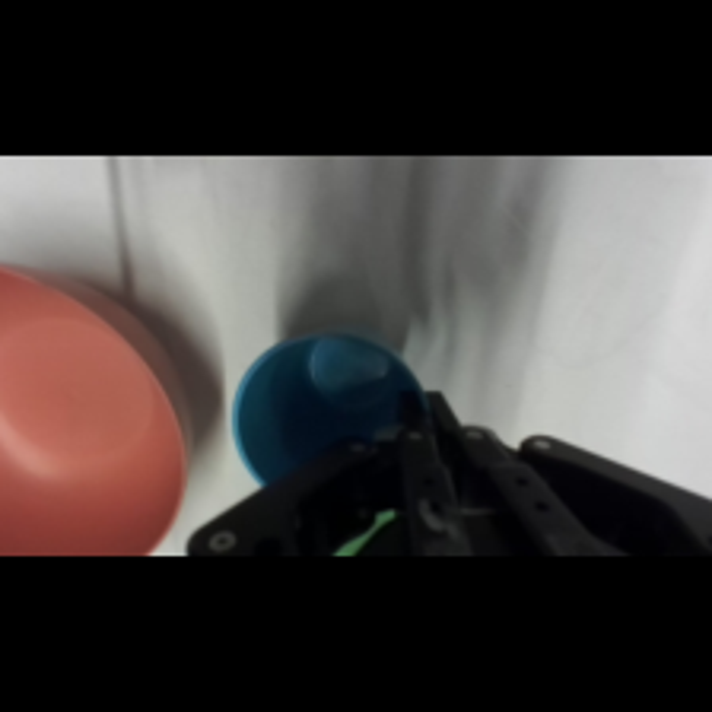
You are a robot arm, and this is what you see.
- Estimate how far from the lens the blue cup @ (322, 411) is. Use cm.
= 21.1
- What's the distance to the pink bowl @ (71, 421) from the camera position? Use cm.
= 23.0
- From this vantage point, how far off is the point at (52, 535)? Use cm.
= 22.1
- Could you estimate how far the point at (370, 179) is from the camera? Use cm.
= 20.2
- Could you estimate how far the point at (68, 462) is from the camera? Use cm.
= 23.6
